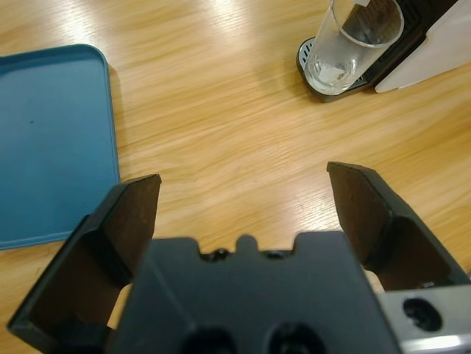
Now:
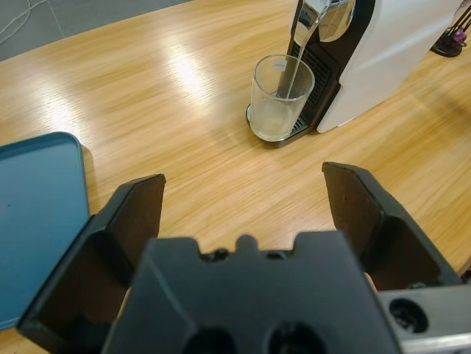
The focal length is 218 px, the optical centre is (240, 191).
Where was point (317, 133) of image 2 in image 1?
[374, 92]
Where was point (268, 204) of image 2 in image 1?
[302, 165]
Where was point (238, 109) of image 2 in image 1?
[288, 46]
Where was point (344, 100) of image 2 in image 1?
[421, 58]
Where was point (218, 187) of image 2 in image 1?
[251, 138]
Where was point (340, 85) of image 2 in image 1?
[424, 39]
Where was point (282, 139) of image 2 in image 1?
[336, 94]
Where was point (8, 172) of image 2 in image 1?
[29, 85]
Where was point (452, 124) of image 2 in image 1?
out of view
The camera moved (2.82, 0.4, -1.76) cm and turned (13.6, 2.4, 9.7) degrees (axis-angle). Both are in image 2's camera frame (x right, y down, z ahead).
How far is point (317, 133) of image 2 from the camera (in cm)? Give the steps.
Same point in image 1: (374, 92)
Lens distortion: small
Without the rotation = (374, 92) rotated by (-13.6, -2.4, -9.7) degrees = (339, 133)
Disparity in x = 339 - 317 = 22 px
Pixels from centre = 339 - 240 = 99 px
Depth = (focal length × move right - pixels from centre × move ahead) / disparity = (218 × 2.82 - 99 × (-1.76)) / 22 = (614.76 - (-174.24)) / 22 = 789 / 22 = 35.9 cm
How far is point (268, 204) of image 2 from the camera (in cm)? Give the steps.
Same point in image 1: (302, 165)
Lens distortion: small
Without the rotation = (302, 165) rotated by (-13.6, -2.4, -9.7) degrees = (291, 208)
Disparity in x = 291 - 268 = 23 px
Pixels from centre = 291 - 240 = 51 px
Depth = (focal length × move right - pixels from centre × move ahead) / disparity = (218 × 2.82 - 51 × (-1.76)) / 23 = (614.76 - (-89.76)) / 23 = 704.52 / 23 = 30.6 cm
